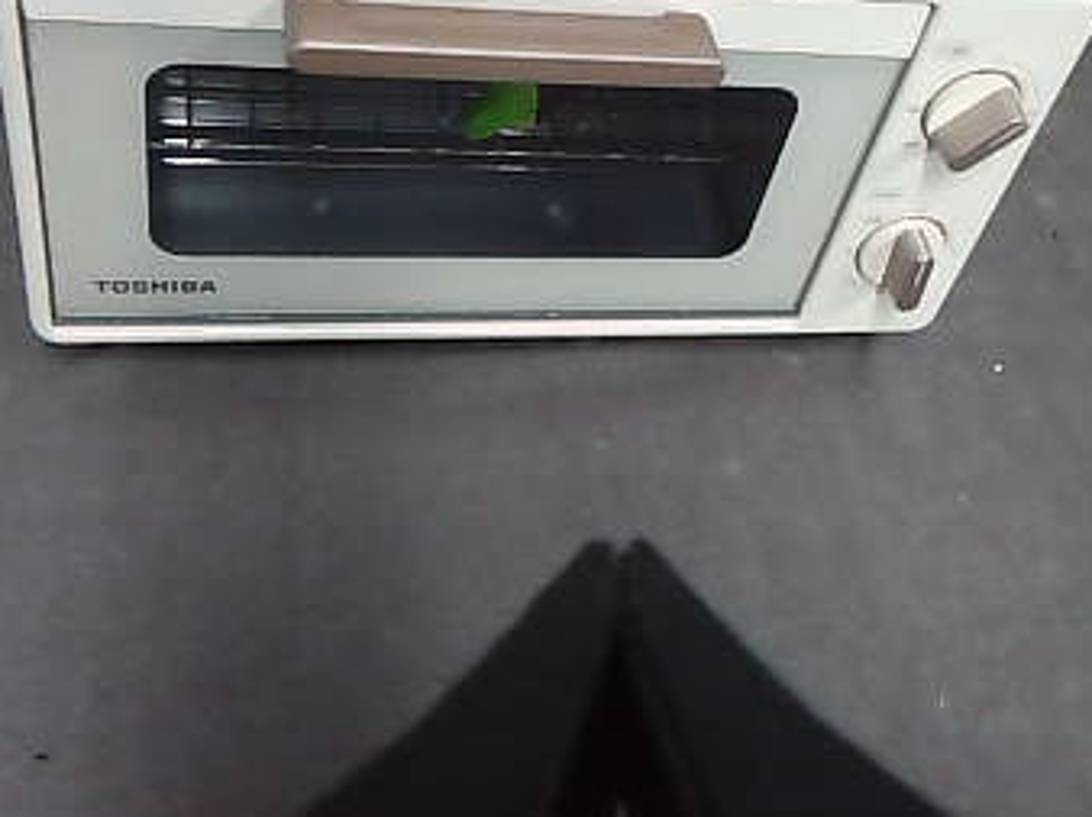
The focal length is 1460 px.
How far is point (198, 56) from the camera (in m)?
0.452
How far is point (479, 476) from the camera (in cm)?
56.9
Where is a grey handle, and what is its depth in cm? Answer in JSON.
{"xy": [337, 37], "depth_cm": 42.8}
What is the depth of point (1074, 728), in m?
0.547
